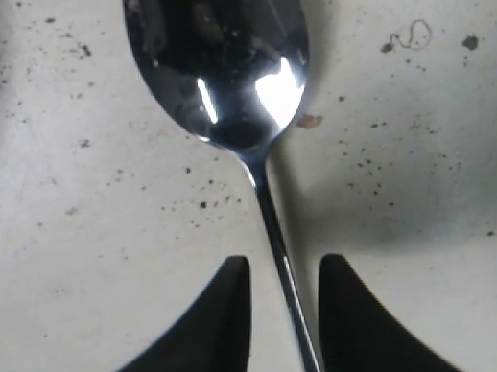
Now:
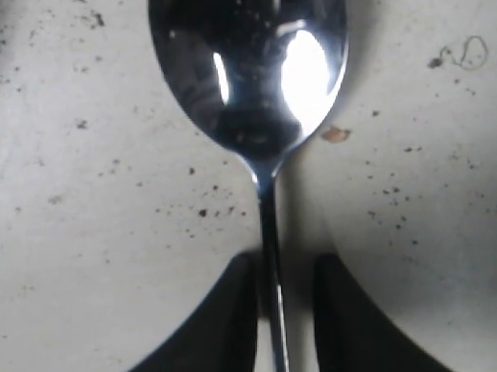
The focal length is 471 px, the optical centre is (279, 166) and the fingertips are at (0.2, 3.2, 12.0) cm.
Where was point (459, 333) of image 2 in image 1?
[441, 276]
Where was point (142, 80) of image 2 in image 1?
[132, 97]
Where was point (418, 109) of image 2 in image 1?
[378, 90]
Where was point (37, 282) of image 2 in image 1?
[67, 284]
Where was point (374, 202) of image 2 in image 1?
[352, 175]
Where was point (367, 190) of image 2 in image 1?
[344, 165]
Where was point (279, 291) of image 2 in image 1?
[285, 260]
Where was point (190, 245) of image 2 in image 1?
[196, 234]
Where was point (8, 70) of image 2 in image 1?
[12, 105]
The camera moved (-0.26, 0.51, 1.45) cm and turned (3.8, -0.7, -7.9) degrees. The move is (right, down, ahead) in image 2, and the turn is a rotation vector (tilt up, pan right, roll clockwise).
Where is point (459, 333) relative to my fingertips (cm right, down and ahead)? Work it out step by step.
Match in image 1: (441, 276)
Lens distortion: small
With the camera's turn undone = (441, 276) rotated by (-3.8, 0.7, 7.9) degrees = (431, 332)
Parallax in x = 431 - 459 = -28 px
Pixels from centre = 431 - 279 = 152 px
Depth = (focal length × move right - pixels from centre × move ahead) / parallax = (471 × (-0.26) - 152 × 1.45) / (-28) = (-122.46 - 220.4) / (-28) = -342.86 / (-28) = 12.2 cm
Right of the camera = (x - centre x) × depth / focal length = (459 - 279) × 12.2 / 471 = 4.7 cm
Down from the camera = (y - centre y) × depth / focal length = (333 - 166) × 12.2 / 471 = 4.3 cm
From the fingertips = (right, down, depth) - fingertips = (4.7, 4.3, 12.2) - (0.2, 3.2, 12.0) = (4.5, 1.1, 0.2) cm
Between the fingers? maybe
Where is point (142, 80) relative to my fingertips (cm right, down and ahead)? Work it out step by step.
Match in image 1: (132, 97)
Lens distortion: small
With the camera's turn undone = (132, 97) rotated by (-3.8, 0.7, 7.9) degrees = (148, 110)
Parallax in y = 110 - 80 = 30 px
Pixels from centre = 110 - 166 = -56 px
Depth = (focal length × move down - pixels from centre × move ahead) / parallax = (471 × 0.51 - (-56) × 1.45) / 30 = (240.21 - (-81.2)) / 30 = 321.41 / 30 = 10.7 cm
Right of the camera = (x - centre x) × depth / focal length = (142 - 279) × 10.7 / 471 = -3.1 cm
Down from the camera = (y - centre y) × depth / focal length = (80 - 166) × 10.7 / 471 = -2.0 cm
From the fingertips = (right, down, depth) - fingertips = (-3.1, -2.0, 10.7) - (0.2, 3.2, 12.0) = (-3.3, -5.2, -1.3) cm
Between the fingers? no
